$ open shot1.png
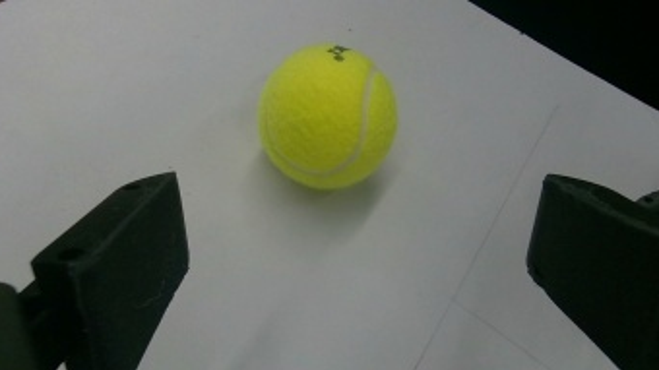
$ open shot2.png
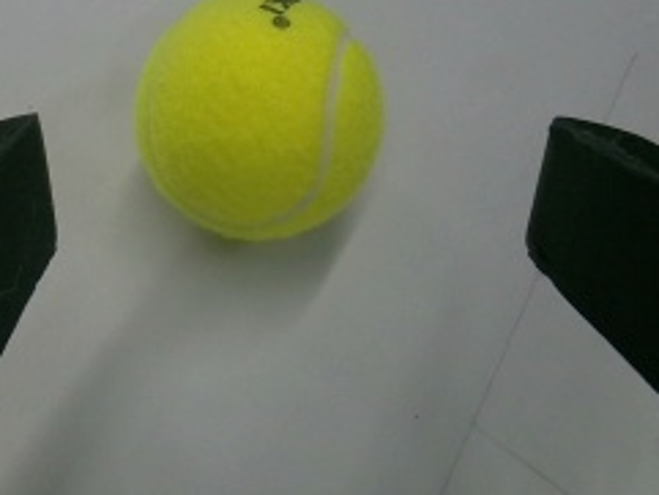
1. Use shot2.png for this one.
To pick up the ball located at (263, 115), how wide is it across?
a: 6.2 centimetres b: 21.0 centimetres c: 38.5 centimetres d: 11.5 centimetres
a
